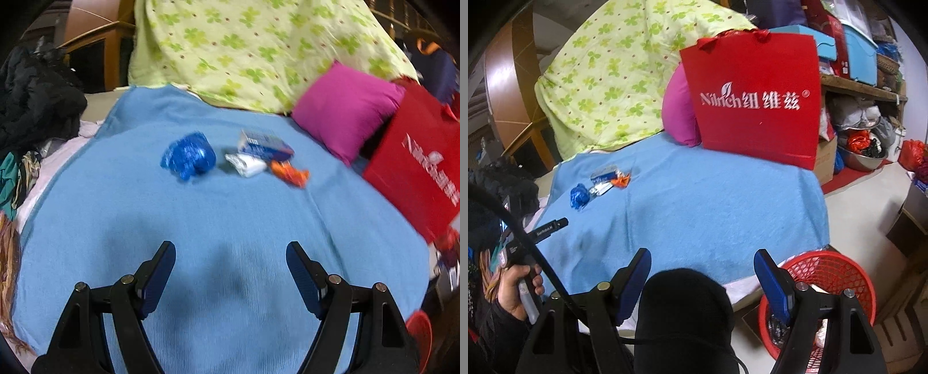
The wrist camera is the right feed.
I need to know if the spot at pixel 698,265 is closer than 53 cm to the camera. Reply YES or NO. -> YES.
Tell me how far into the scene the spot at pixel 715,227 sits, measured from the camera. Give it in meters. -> 0.321 m.
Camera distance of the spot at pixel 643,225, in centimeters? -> 35.4 cm.
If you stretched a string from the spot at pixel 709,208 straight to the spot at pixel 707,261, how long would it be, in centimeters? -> 11.1 cm.
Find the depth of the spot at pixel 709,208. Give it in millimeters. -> 354 mm.
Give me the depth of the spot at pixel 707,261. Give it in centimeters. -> 28.6 cm.
